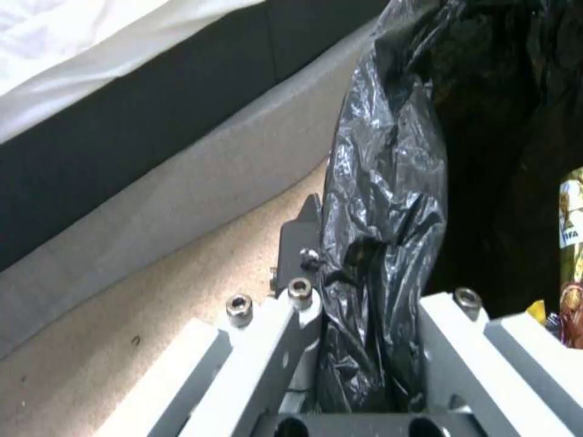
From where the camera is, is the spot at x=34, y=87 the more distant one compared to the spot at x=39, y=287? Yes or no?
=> no
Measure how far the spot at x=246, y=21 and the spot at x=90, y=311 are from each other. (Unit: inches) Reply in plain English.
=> That's roughly 19.8 inches.
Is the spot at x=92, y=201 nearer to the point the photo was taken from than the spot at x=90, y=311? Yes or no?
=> yes
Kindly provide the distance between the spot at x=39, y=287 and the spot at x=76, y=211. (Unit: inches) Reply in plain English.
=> That's roughly 6.6 inches.
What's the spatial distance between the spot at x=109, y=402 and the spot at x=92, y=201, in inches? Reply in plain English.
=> Approximately 9.4 inches.
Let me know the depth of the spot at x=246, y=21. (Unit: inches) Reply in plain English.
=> The camera is 19.9 inches from the spot at x=246, y=21.
